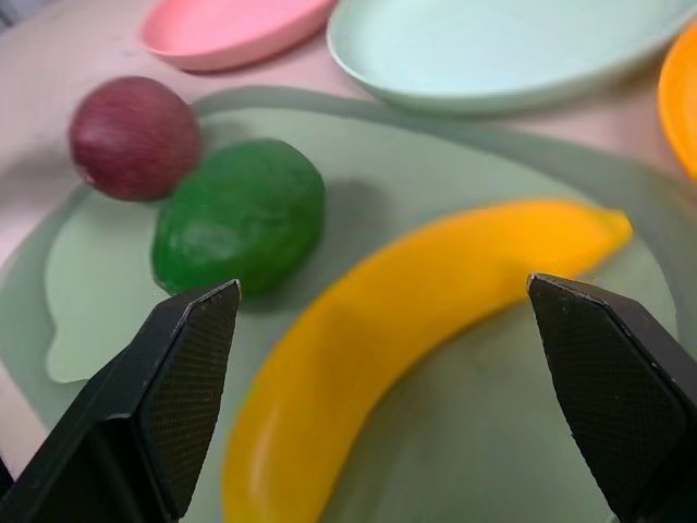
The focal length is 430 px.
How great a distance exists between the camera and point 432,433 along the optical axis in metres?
0.129

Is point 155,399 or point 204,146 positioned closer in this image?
point 155,399

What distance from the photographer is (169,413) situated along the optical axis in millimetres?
64

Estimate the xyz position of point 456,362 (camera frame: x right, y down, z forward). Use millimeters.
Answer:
(37, 32, 138)

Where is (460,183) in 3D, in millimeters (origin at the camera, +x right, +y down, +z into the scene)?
(50, -33, 183)

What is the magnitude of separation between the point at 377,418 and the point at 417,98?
14.8cm

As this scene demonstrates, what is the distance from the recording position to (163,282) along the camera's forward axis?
155 millimetres

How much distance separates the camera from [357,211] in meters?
0.191

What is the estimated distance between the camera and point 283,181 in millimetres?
157

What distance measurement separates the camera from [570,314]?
0.083m

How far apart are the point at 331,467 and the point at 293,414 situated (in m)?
0.017

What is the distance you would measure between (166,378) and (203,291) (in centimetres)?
2.5

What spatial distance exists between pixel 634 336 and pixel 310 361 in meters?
0.078

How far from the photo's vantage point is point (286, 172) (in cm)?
15.9

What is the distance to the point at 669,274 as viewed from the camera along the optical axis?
0.438ft

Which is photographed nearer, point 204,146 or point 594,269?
point 594,269

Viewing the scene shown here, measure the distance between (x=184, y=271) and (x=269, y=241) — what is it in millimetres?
31

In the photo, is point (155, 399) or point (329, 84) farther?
point (329, 84)

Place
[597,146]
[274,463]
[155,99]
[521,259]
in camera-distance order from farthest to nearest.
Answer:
1. [155,99]
2. [597,146]
3. [521,259]
4. [274,463]

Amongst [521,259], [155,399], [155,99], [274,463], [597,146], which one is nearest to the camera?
[155,399]

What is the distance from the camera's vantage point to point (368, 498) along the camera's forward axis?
12.5 centimetres

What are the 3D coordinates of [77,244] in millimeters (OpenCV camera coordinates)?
(-153, -10, 245)

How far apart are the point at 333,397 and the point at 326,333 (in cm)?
1.8
